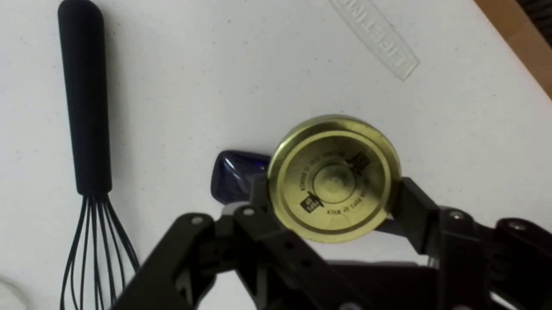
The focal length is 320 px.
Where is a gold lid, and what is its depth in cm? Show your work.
Pixel: (334, 168)
Endpoints: (269, 164), (396, 194)
Size in the image = sqrt((396 - 269)**2 + (194 - 164)**2) = 130 px
Actual size ~ 6.6 cm
Distance from the camera = focal length * actual size / size in the image = 320 * 6.6 / 130 = 16.2 cm
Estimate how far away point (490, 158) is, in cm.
21.9
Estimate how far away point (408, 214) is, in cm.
14.6
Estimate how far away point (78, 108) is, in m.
0.200
